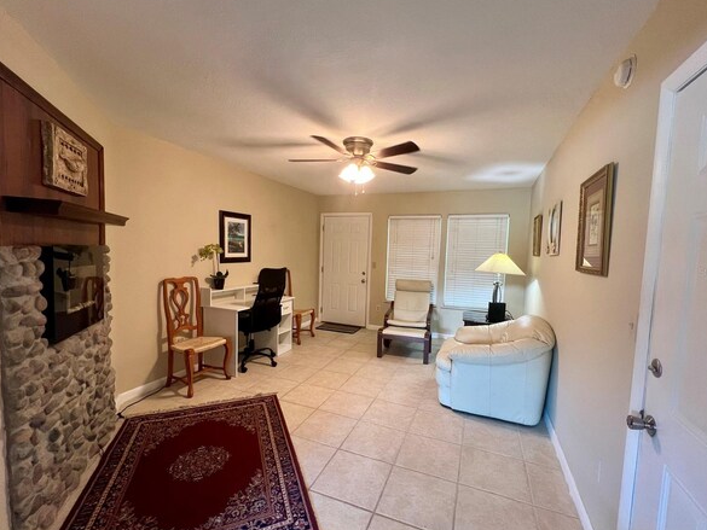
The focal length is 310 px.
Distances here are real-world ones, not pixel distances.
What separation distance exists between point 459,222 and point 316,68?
3.81 m

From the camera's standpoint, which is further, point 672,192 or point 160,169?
point 160,169

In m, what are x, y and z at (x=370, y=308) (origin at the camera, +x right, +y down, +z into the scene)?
(0.31, 0.80, 5.60)

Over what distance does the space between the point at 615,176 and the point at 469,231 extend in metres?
3.48

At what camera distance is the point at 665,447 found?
0.98 meters

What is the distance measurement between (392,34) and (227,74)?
0.99m

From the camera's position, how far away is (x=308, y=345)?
15.0 feet

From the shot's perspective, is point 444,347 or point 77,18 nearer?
point 77,18

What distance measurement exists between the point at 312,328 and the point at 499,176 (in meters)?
3.55

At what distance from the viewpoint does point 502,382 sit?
8.28 feet

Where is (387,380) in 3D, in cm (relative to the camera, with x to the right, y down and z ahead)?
(38, 129, 337)

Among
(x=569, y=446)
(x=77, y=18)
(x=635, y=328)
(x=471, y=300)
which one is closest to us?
(x=635, y=328)

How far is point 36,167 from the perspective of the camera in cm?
160

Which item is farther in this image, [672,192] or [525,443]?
[525,443]

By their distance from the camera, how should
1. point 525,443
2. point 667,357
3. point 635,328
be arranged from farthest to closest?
point 525,443
point 635,328
point 667,357

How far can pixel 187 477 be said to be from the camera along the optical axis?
190 cm

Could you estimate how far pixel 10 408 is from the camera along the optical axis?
1.38 m

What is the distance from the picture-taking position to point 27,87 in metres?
1.54

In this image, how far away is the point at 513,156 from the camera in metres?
3.15

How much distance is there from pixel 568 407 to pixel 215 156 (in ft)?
13.1

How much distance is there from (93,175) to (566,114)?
337 cm

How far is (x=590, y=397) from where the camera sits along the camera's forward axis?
1641 mm

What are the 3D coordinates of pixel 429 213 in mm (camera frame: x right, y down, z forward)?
(1273, -857, 5140)
